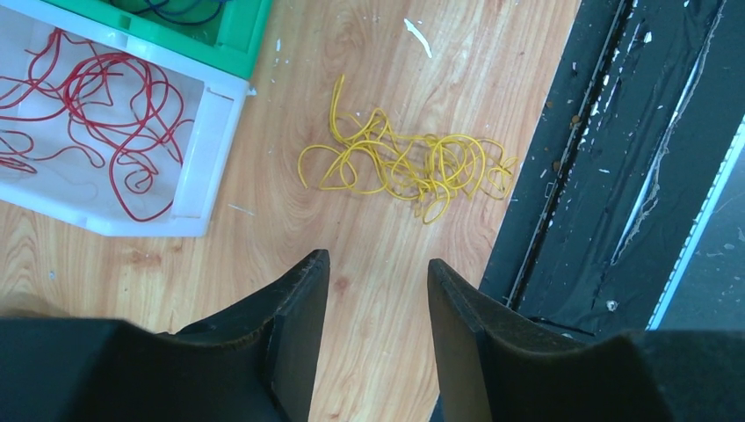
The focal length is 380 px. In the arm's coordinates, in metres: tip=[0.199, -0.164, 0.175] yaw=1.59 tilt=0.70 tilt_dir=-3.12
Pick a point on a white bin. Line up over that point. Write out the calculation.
White bin: at (63, 185)
Going straight down, the gripper lands at: (381, 203)
Offset right in the picture ~ -0.217 m
Offset up in the picture ~ 0.018 m
Picture right, in the arm's axes = (cos(yaw), sin(yaw)) = (cos(1.59), sin(1.59)) = (-0.019, 1.000)
Picture up, in the arm's axes = (-sin(yaw), cos(yaw)) = (-1.000, -0.019)
Move = offset right * picture right + offset up * picture up = -0.217 * (-0.019, 1.000) + 0.018 * (-1.000, -0.019) = (-0.014, -0.217) m
New position = tip + move = (0.199, -0.164) + (-0.014, -0.217) = (0.185, -0.381) m
Distance to move = sqrt((-0.014)**2 + (-0.217)**2) = 0.217 m
Lined up before the move (within 0.02 m)? 0.217 >= 0.02, so no
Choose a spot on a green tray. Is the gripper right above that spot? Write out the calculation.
Green tray: at (220, 43)
Going straight down, the gripper lands at: (381, 203)
Offset right in the picture ~ -0.105 m
Offset up in the picture ~ 0.110 m
Picture right, in the arm's axes = (cos(yaw), sin(yaw)) = (cos(1.59), sin(1.59)) = (-0.019, 1.000)
Picture up, in the arm's axes = (-sin(yaw), cos(yaw)) = (-1.000, -0.019)
Move = offset right * picture right + offset up * picture up = -0.105 * (-0.019, 1.000) + 0.110 * (-1.000, -0.019) = (-0.108, -0.107) m
New position = tip + move = (0.199, -0.164) + (-0.108, -0.107) = (0.091, -0.271) m
Distance to move = sqrt((-0.108)**2 + (-0.107)**2) = 0.152 m
Lined up (within 0.02 m)? 0.152 >= 0.02, so no
